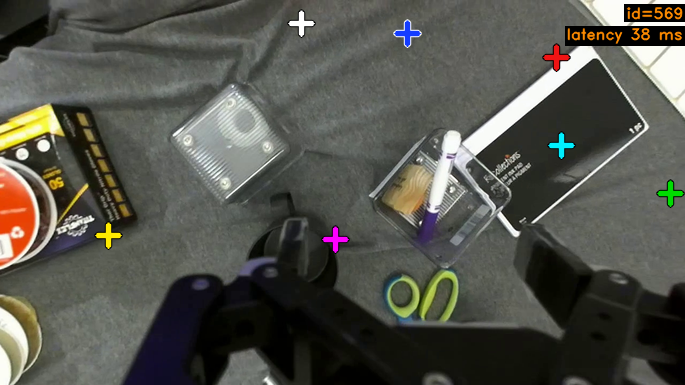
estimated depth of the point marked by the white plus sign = 428 millimeters.
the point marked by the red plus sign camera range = 447 millimeters.
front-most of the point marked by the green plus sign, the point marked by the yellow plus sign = The point marked by the yellow plus sign.
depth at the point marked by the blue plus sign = 436 millimeters.
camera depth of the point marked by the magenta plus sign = 454 millimeters.
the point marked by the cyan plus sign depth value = 445 millimeters.
